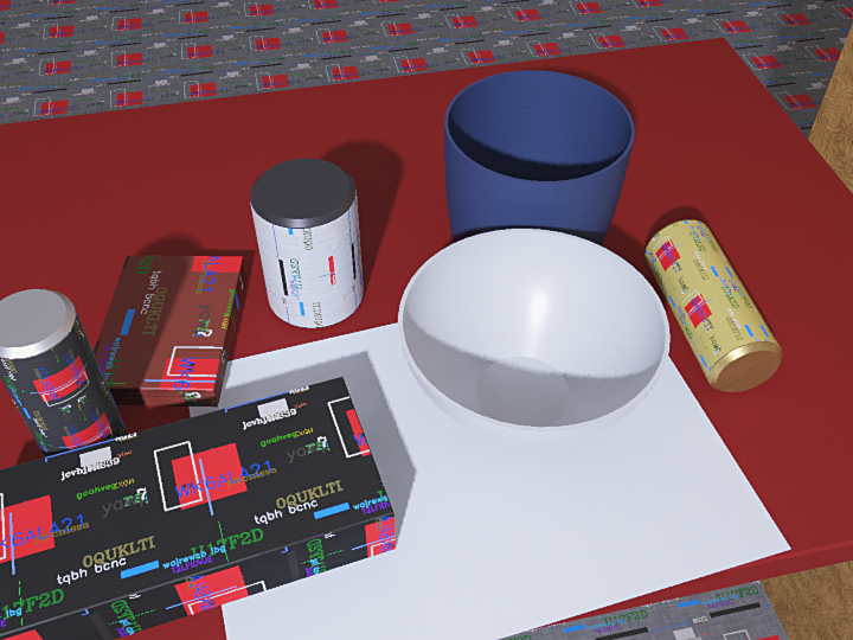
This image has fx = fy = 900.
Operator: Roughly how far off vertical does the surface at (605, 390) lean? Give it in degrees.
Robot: Approx. 43°
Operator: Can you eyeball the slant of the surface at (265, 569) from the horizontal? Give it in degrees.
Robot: Approx. 90°
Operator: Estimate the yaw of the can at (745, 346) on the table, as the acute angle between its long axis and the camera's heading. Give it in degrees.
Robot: Approx. 11°
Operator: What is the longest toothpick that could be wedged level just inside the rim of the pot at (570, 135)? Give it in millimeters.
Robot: Approx. 137 mm
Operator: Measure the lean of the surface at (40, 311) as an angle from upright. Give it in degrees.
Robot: Approx. 90°
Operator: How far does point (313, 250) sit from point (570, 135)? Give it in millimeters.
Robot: Approx. 262 mm
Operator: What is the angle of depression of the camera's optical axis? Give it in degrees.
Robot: Approx. 48°
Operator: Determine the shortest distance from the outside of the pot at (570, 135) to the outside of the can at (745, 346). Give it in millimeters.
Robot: Approx. 33 mm
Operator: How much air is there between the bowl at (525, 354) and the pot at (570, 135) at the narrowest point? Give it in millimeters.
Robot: Approx. 15 mm
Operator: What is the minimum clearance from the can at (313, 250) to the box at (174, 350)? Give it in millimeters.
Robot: Approx. 21 mm
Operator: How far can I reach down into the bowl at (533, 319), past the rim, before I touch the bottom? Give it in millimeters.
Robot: Approx. 77 mm
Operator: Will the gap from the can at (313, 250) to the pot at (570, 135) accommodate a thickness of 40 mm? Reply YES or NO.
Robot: YES
